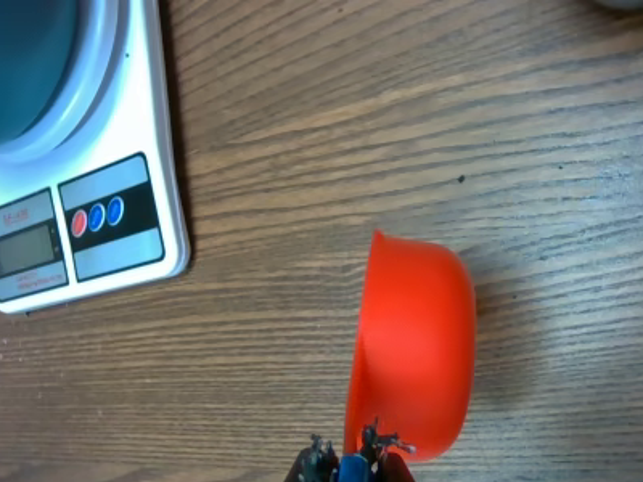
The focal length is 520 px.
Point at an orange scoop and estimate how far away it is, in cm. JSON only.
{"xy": [412, 375], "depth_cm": 12.6}
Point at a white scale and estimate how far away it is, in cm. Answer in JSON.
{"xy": [79, 222], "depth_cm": 28.1}
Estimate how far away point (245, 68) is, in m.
0.262
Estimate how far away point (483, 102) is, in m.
0.211
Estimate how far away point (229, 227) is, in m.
0.262
